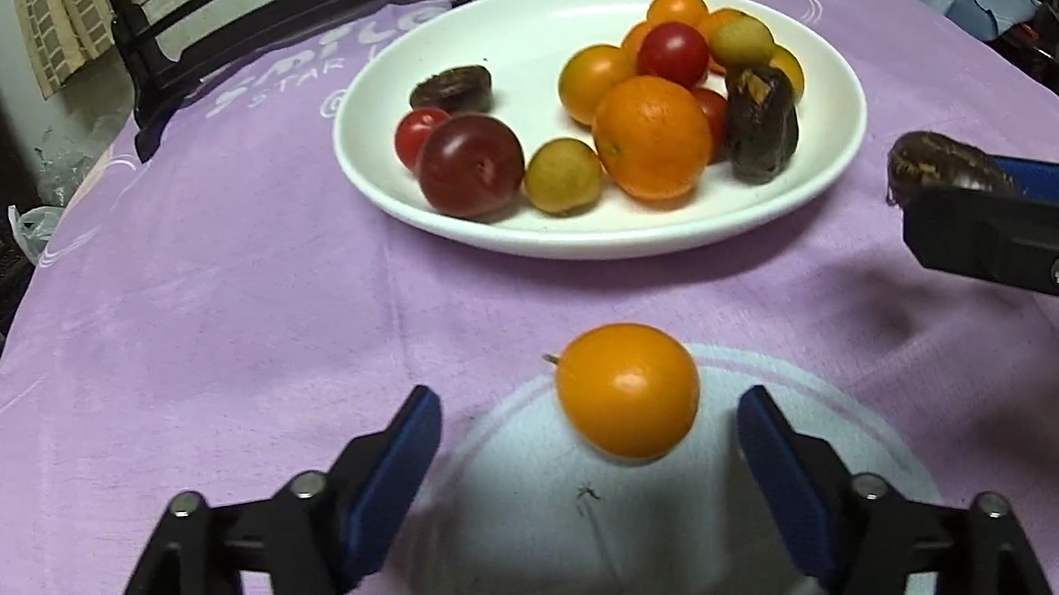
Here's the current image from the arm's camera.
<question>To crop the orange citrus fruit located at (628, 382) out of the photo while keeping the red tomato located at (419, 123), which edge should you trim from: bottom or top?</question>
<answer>Bottom</answer>
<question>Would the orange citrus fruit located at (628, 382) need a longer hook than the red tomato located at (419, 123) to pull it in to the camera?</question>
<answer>No</answer>
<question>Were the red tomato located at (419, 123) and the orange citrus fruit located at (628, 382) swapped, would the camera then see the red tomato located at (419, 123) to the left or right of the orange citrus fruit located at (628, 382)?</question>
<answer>Right</answer>
